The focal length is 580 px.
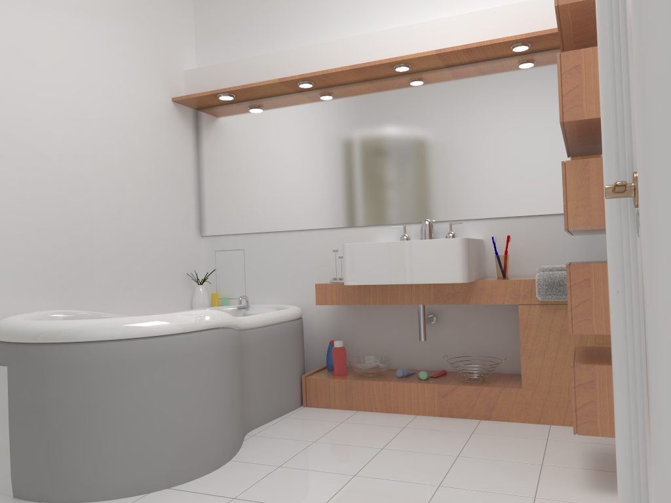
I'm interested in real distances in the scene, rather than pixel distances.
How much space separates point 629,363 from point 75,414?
1.83 m

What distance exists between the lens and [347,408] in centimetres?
324

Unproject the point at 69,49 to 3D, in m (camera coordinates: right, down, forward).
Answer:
(-1.41, -1.07, 3.07)

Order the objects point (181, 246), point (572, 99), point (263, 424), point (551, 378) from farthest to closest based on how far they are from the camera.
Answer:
point (181, 246), point (263, 424), point (551, 378), point (572, 99)

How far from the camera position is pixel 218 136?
13.1 ft

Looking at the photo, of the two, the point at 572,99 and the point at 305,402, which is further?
the point at 305,402

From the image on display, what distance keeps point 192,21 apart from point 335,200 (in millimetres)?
1683

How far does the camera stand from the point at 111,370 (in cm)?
212

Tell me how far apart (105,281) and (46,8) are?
1.44m

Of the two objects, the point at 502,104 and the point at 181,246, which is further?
the point at 181,246

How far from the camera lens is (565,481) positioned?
213 cm

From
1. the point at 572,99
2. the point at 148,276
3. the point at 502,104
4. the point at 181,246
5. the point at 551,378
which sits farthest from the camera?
the point at 181,246

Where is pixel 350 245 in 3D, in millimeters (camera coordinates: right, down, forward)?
(80, -29, 3024)

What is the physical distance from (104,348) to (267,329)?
1.07 metres

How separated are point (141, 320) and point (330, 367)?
60.8 inches

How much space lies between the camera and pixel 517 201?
3.21 meters

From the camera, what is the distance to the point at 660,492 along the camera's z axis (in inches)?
15.9

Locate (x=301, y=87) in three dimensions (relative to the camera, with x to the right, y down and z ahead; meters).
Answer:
(-0.21, -1.01, 3.58)

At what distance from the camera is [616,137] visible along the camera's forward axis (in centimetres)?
117

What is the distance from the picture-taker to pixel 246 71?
3.75 meters

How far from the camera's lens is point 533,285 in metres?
2.84

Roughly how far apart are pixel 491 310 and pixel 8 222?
99.0 inches

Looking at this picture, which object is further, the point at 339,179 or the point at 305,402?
the point at 339,179
